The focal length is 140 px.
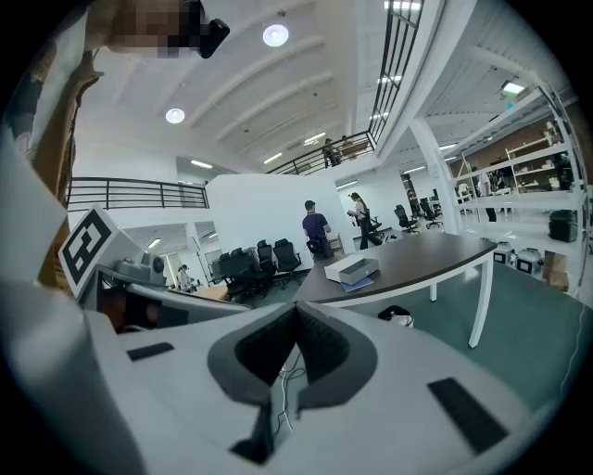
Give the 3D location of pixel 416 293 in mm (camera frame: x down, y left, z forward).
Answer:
(701, -1431, 1271)

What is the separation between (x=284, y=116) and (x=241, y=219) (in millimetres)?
5122

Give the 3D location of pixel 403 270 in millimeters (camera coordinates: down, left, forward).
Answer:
(195, -583, 632)

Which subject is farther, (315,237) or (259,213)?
(259,213)

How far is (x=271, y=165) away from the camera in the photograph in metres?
8.056

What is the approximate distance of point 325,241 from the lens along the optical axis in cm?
269.5

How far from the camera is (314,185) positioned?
10.871 feet

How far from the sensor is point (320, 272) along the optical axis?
1.118 meters

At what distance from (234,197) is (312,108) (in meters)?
5.318

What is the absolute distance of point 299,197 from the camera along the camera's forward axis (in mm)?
3439

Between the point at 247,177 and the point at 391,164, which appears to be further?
the point at 391,164

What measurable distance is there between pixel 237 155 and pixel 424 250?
836.7 cm

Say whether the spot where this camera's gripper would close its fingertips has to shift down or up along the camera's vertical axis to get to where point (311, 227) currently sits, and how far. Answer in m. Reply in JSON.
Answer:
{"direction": "up", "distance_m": 0.183}

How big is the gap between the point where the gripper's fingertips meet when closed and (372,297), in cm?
65.9

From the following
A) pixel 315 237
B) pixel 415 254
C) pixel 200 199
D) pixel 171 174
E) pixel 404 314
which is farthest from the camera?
pixel 200 199

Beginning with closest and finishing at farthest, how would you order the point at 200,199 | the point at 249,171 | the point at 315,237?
1. the point at 315,237
2. the point at 200,199
3. the point at 249,171

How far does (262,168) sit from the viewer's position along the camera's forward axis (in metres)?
8.247

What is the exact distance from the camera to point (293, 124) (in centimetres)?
577.8

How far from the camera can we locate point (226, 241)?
14.003 ft

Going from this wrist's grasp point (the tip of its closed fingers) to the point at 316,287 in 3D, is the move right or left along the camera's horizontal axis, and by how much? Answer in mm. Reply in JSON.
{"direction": "right", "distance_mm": 140}

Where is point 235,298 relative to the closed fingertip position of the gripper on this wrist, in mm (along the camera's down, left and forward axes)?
(1463, 1412, 2888)

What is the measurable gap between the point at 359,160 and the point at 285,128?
4.129m

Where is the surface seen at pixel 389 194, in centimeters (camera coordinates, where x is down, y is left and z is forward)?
(-167.6, -393.2, 507.8)

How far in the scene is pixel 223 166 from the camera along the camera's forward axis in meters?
5.681

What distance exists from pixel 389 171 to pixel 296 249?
17.021ft

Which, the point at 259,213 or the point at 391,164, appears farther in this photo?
the point at 391,164

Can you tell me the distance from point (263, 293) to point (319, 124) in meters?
8.013
